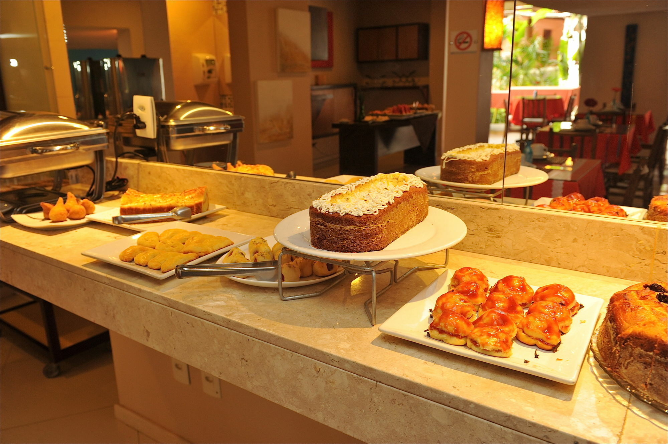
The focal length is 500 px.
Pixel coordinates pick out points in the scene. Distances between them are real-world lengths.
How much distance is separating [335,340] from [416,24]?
2.48 feet

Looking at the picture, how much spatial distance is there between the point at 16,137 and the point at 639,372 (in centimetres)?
172

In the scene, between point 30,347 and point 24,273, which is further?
point 30,347

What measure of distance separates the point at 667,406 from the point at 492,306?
0.27 meters

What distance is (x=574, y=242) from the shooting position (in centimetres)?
109

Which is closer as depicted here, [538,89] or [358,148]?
[538,89]

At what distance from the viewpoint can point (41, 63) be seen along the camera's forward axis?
7.29ft

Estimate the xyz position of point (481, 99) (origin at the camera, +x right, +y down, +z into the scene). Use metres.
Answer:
(0.34, -0.28, 1.15)

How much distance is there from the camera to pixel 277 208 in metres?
1.60

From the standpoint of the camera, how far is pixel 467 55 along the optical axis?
3.69 feet

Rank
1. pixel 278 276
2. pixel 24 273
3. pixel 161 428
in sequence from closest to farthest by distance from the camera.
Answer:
pixel 278 276
pixel 24 273
pixel 161 428

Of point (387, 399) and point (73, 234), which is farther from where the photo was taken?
point (73, 234)

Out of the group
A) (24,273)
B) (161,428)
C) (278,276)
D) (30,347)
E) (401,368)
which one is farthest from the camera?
(30,347)

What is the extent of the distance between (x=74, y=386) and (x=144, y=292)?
1444 millimetres

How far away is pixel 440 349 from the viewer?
0.77m

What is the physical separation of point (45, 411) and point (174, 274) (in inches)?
54.3

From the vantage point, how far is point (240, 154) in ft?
5.40

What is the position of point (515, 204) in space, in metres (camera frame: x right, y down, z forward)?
(0.42, -0.04, 1.17)

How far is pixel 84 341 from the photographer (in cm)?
229

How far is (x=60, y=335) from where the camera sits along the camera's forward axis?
2283 millimetres

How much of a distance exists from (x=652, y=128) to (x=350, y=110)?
65 centimetres

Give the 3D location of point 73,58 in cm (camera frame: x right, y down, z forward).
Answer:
(-109, -69, 210)

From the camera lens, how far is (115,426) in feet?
6.39
